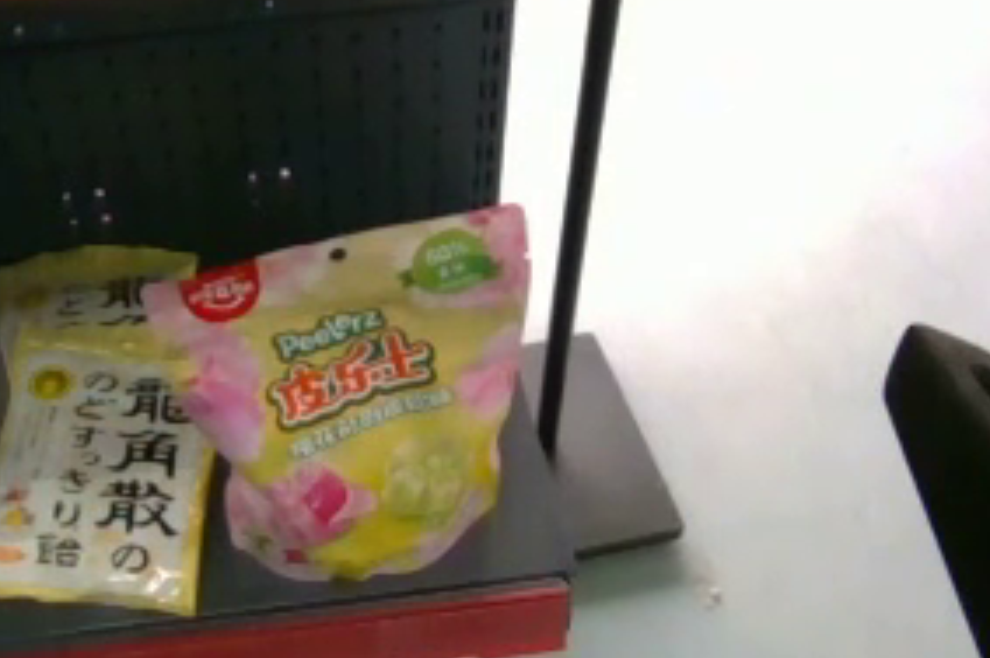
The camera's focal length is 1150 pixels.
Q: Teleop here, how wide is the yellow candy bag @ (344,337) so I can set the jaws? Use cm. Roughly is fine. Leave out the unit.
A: 15
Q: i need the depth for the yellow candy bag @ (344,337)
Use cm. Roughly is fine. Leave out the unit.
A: 53
